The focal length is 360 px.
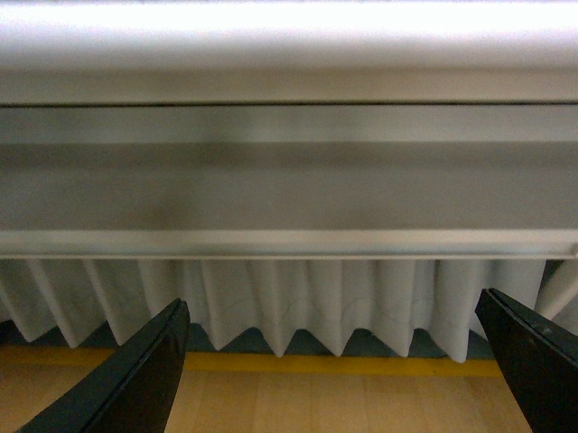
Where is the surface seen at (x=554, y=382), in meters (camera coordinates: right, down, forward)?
(0.055, 0.034, 0.074)

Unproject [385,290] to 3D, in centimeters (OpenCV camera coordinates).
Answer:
(20.7, 15.1, 77.5)

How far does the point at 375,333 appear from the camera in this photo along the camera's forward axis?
83.4 centimetres

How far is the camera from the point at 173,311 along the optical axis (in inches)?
3.60

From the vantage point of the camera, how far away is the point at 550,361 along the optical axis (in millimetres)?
74

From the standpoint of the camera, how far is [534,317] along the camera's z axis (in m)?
0.083

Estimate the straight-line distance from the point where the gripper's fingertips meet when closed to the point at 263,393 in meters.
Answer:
0.761

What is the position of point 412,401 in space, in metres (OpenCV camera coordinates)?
(0.258, 0.381, 0.750)

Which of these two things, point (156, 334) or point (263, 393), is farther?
point (263, 393)

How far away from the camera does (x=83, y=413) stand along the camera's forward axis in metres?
0.061

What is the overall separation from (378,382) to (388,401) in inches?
1.66

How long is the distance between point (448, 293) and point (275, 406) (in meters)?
0.436

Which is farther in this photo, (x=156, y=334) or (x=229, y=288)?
(x=229, y=288)

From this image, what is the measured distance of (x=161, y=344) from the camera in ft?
0.269

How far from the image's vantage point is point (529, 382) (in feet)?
0.266

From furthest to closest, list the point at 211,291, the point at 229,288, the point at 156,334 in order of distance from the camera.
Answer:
the point at 229,288 > the point at 211,291 > the point at 156,334

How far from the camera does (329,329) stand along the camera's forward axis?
0.804 m

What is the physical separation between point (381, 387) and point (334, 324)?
16.6 cm

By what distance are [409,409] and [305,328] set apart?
270 mm

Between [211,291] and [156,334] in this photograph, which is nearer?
[156,334]

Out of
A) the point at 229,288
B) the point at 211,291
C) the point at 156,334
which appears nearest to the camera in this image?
the point at 156,334

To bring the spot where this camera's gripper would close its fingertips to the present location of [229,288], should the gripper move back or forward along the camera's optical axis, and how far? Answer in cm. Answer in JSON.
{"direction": "forward", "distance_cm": 83.1}

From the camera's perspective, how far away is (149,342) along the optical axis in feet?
0.261

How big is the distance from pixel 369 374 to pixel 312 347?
14.1 centimetres

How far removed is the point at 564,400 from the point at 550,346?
0.034 ft

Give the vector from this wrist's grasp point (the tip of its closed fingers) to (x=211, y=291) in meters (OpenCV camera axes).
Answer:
(-0.173, 0.129, 0.667)
